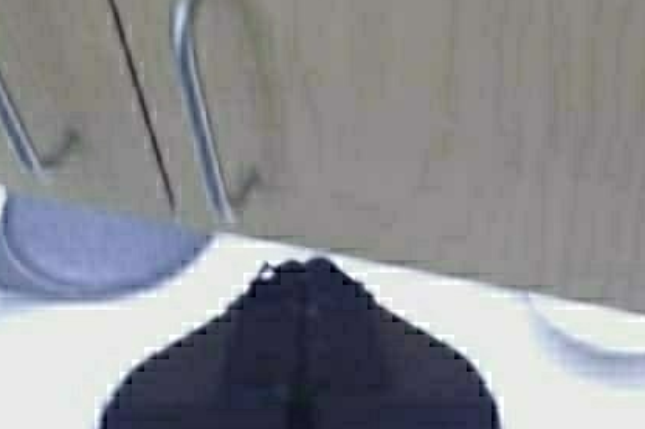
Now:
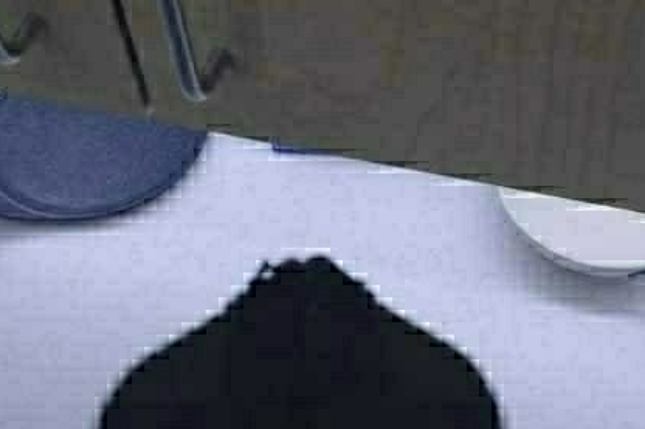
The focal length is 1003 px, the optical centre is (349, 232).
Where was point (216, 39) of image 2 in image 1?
[245, 163]
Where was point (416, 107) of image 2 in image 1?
[438, 229]
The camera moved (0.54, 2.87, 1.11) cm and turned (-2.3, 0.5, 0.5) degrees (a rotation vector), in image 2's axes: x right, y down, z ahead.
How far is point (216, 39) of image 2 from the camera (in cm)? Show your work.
In image 1: (245, 163)
Lens distortion: small
Without the rotation = (245, 163) rotated by (2.3, -0.5, -0.5) degrees = (235, 123)
Parallax in y = 123 − 39 = 84 px
Pixels from centre = 123 − 232 = -109 px
Depth = (focal length × move down − pixels from centre × move ahead) ÷ parallax = (1003 × 2.87 − (-109) × 1.11) ÷ 84 = (2878.61 − (-120.99)) ÷ 84 = 2999.6 ÷ 84 = 35.7 cm
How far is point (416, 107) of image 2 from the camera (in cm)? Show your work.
In image 1: (438, 229)
Lens distortion: small
Without the rotation = (438, 229) rotated by (2.3, -0.5, -0.5) degrees = (429, 188)
Parallax in y = 188 − 107 = 81 px
Pixels from centre = 188 − 232 = -44 px
Depth = (focal length × move down − pixels from centre × move ahead) ÷ parallax = (1003 × 2.87 − (-44) × 1.11) ÷ 81 = (2878.61 − (-48.84)) ÷ 81 = 2927.45 ÷ 81 = 36.1 cm
